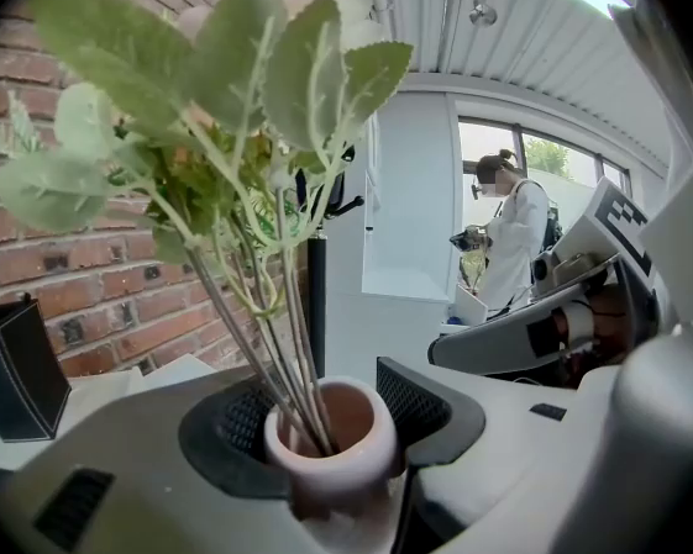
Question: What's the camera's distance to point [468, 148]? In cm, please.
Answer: Approx. 173.3 cm

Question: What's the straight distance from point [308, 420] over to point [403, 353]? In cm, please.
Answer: Approx. 80.6 cm

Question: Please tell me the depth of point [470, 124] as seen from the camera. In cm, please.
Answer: Approx. 166.8 cm

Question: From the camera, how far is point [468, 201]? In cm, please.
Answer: Approx. 184.7 cm

